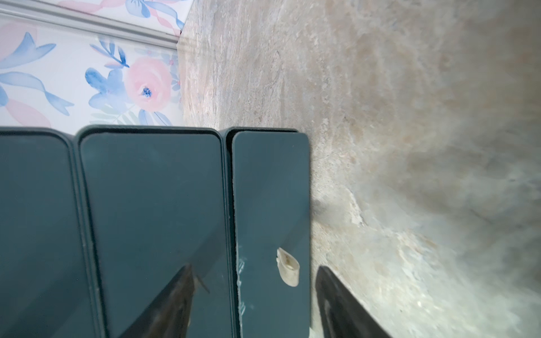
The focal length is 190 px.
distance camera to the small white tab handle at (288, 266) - 13.9 cm
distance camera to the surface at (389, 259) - 12.0 cm
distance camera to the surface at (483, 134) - 8.3 cm
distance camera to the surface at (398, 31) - 10.6 cm
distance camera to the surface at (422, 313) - 10.8 cm
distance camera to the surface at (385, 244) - 12.1 cm
